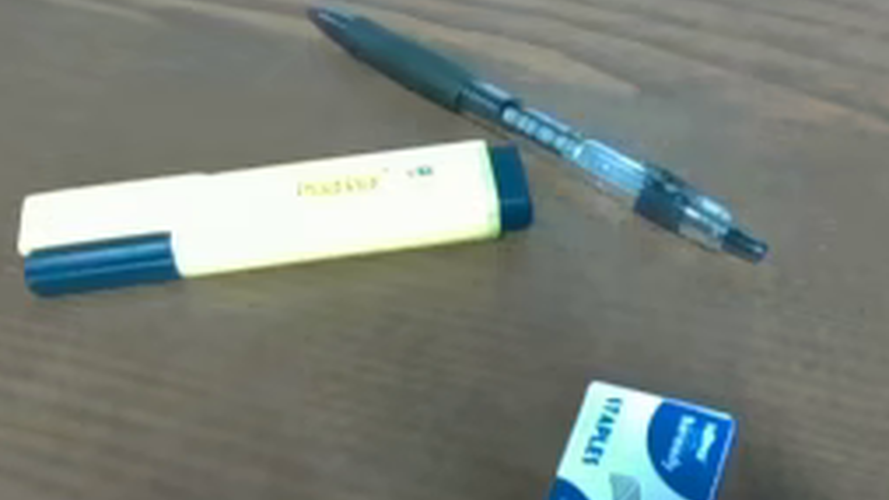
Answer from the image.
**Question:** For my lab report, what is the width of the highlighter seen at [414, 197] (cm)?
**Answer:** 2.3cm

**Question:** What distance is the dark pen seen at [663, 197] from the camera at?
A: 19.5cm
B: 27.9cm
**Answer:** B

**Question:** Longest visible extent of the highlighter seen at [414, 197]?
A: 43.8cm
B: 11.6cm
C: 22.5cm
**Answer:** B

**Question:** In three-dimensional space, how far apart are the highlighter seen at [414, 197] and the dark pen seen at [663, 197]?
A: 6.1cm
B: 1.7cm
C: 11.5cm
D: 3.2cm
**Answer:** A

